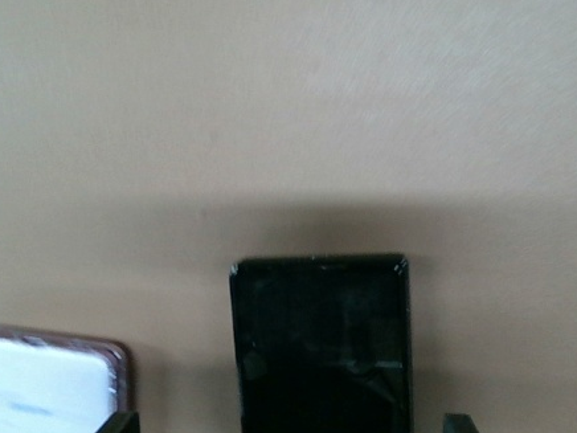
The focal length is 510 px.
**How far does the slim black phone at (x=320, y=392) lie from the point of view of this shot? Roughly is fine.**
~19 cm

**Where along the depth axis is the point at (x=21, y=97), counting from the camera? Roughly is fine.**
~22 cm

**The point at (x=106, y=180) or the point at (x=436, y=131): which one is nearer the camera?**
the point at (x=436, y=131)

**The point at (x=140, y=107) is how far from the camera? Roughly is fine.**
~21 cm

**From the slim black phone at (x=320, y=392), how far is the point at (x=144, y=217)? Roughly is fine.**
~10 cm

**How much deeper does the point at (x=144, y=217) sit in the image than the point at (x=389, y=380)? Roughly is fine.**
~3 cm

